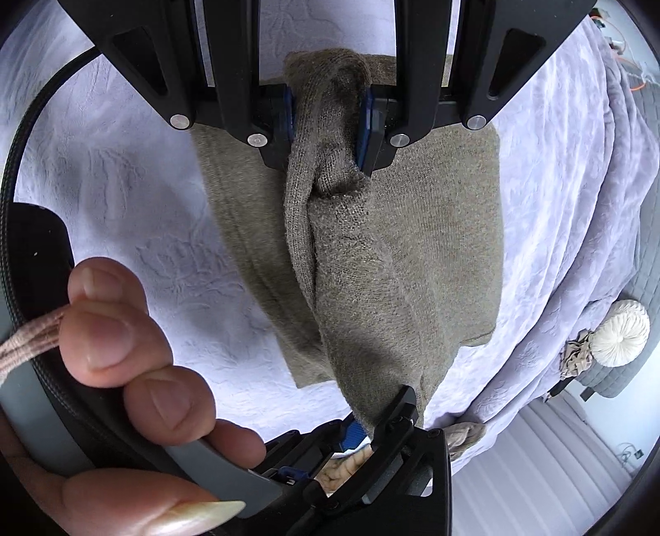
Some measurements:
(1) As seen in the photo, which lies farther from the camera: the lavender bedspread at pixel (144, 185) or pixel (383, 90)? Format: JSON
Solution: {"result": "lavender bedspread at pixel (144, 185)"}
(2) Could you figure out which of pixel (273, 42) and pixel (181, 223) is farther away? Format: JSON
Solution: {"result": "pixel (181, 223)"}
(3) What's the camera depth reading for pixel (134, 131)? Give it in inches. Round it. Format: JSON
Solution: {"result_in": 4}
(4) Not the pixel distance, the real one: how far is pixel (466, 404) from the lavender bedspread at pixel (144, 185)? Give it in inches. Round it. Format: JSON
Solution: {"result_in": 26}
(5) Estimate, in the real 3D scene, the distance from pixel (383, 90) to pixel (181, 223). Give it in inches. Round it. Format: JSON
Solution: {"result_in": 6}
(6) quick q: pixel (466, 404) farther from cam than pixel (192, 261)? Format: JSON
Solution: {"result": true}
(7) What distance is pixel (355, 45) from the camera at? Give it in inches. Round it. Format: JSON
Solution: {"result_in": 5}
